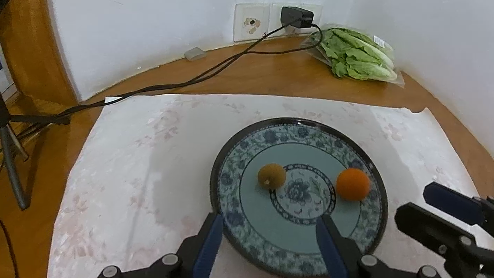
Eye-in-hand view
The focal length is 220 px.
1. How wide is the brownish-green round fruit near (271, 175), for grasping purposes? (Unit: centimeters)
2.6 centimeters
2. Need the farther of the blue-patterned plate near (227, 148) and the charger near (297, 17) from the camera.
the charger
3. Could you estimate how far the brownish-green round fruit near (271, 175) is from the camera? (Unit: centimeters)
19.0 centimeters
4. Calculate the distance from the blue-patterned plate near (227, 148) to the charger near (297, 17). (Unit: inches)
14.0 inches
